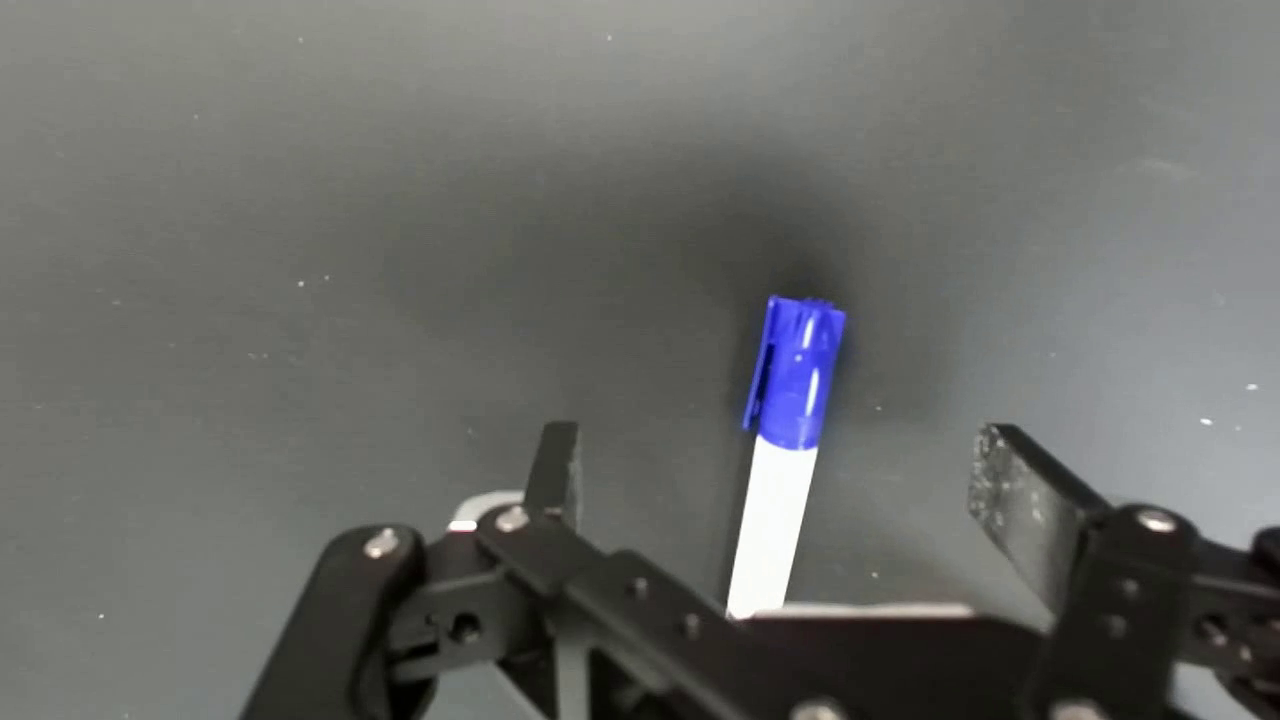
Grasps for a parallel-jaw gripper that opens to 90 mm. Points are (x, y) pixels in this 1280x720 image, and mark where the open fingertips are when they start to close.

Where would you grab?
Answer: [[713, 454], [828, 469]]

